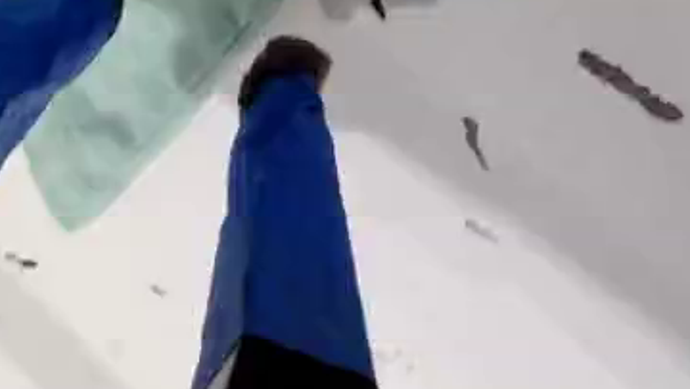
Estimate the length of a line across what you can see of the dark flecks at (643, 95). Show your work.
Physical size: about 2.0 cm
Edge pixels: (579, 54), (680, 120)
Size in the image = sqrt((680 - 579)^2 + (120 - 54)^2) = 121 px
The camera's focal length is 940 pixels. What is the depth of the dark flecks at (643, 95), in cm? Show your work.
Distance from the camera = focal length * physical size / size in the image = 940 * 2.0 / 121 = 15.5 cm
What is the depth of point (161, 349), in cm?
27.1
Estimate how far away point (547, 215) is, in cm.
18.2
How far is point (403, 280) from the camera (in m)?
0.21
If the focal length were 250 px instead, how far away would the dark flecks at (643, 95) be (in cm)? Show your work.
Distance from the camera = focal length * physical size / size in the image = 250 * 2.0 / 121 = 4.1 cm
